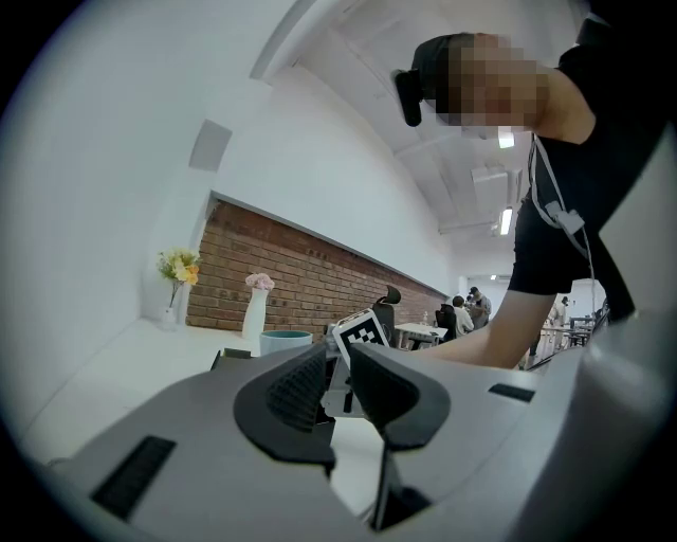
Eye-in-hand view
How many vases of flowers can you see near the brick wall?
Two
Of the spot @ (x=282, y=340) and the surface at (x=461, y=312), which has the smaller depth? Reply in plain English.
Of the spot @ (x=282, y=340) and the surface at (x=461, y=312), the camera is closer to the spot @ (x=282, y=340).
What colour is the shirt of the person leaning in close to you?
Black
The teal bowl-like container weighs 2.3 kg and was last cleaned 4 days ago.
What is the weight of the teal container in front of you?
The teal container weighs 2.3 kg.
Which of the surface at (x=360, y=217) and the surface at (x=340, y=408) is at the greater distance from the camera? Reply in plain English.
Checking the surface at (x=360, y=217) against the surface at (x=340, y=408), the farther from the camera turns out to be the surface at (x=360, y=217).
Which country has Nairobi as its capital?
Kenya
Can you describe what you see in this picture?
A person in dark clothes and a cap reaches forward beside your gripper in a white room with a brick wall panel, vases of flowers on a white surface, and other people in the background.
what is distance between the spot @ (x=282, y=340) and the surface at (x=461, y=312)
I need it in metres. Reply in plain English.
The straight-line distance between the spot @ (x=282, y=340) and the surface at (x=461, y=312) is 3.00 m.
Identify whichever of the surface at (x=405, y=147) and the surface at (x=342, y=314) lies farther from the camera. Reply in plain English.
Comparing the surface at (x=405, y=147) with the surface at (x=342, y=314), the object at greater depth is the surface at (x=405, y=147).
